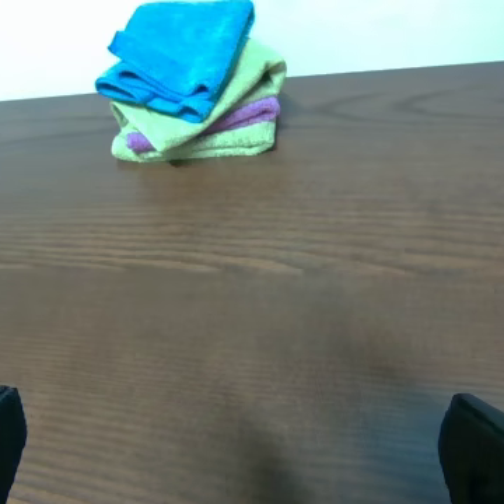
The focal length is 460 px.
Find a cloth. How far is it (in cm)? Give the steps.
Location: (177, 46)
Endpoints: (125, 30), (232, 68)
Size in the image = sqrt((232 - 125)^2 + (68 - 30)^2) = 114 px
Physical size: about 10.8 cm
Distance = focal length * physical size / size in the image = 460 * 10.8 / 114 = 43.6 cm
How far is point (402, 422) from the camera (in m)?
0.233
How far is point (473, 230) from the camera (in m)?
0.327
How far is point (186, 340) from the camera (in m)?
0.293
